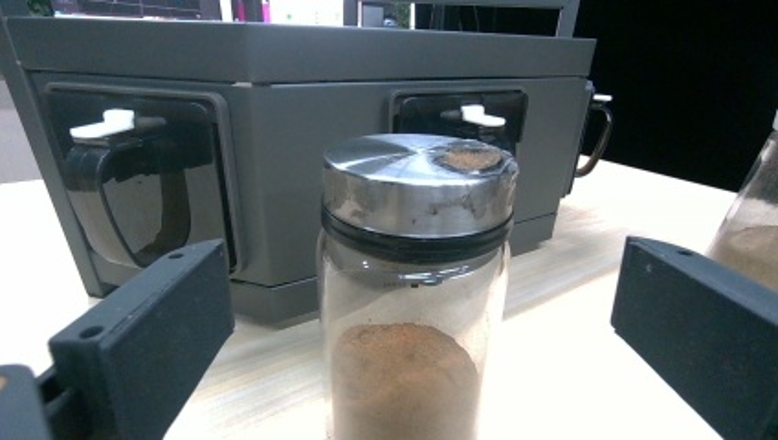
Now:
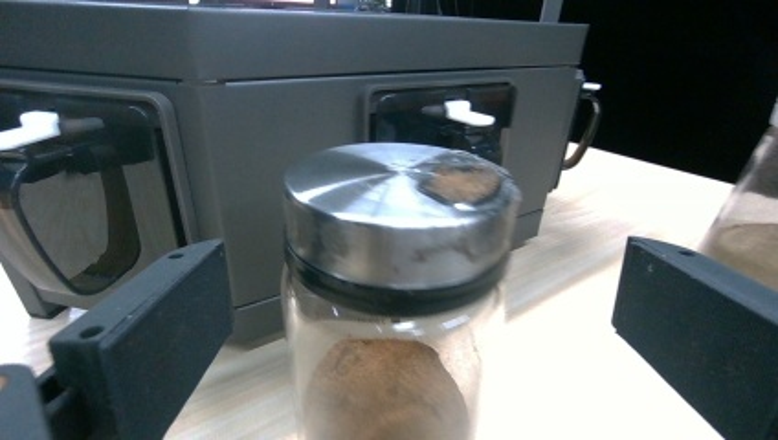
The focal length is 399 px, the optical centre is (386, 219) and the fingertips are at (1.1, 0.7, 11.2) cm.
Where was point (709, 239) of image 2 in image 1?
[717, 241]
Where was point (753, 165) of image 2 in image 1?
[757, 168]
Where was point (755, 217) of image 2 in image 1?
[761, 219]
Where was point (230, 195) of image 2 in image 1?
[271, 183]
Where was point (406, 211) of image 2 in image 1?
[423, 175]
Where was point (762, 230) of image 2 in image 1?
[769, 231]
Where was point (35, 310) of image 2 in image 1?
[93, 290]
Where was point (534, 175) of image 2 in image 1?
[545, 179]
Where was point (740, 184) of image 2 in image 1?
[745, 187]
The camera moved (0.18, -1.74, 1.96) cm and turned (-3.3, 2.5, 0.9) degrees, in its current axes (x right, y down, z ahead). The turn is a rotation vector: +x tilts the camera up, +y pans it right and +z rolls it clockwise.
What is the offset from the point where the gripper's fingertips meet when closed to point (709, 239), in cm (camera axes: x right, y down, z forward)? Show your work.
Same point in image 1: (717, 241)
Lens distortion: small
Corrected for the turn = (717, 241) rotated by (3.3, -2.5, -0.9) degrees = (688, 213)
Disparity in y = 213 - 239 = -26 px
Pixels from centre = 213 - 219 = -6 px
Depth = (focal length × move down - pixels from centre × move ahead) / disparity = (399 × (-1.74) - (-6) × 1.96) / (-26) = (-694.26 - (-11.76)) / (-26) = -682.5 / (-26) = 26.2 cm
Right of the camera ≈ 21.5 cm
Down from the camera ≈ 1.3 cm
From the fingertips = (right, down, depth) - fingertips = (21.5, 1.3, 26.2) - (1.1, 0.7, 11.2) = (20.4, 0.6, 15.0) cm
Would closing now pinch that exact spot? no
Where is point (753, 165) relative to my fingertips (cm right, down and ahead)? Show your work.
Same point in image 1: (757, 168)
Lens distortion: small
Corrected for the turn = (757, 168) rotated by (3.3, -2.5, -0.9) degrees = (728, 141)
Disparity in x = 728 - 753 = -25 px
Pixels from centre = 728 - 386 = 342 px
Depth = (focal length × move right - pixels from centre × move ahead) / disparity = (399 × 0.18 - 342 × 1.96) / (-25) = (71.82 - 670.32) / (-25) = -598.5 / (-25) = 23.9 cm
Right of the camera ≈ 22.2 cm
Down from the camera ≈ -3.2 cm
From the fingertips = (right, down, depth) - fingertips = (22.2, -3.2, 23.9) - (1.1, 0.7, 11.2) = (21.1, -3.9, 12.7) cm
Would closing now pinch that exact spot? no
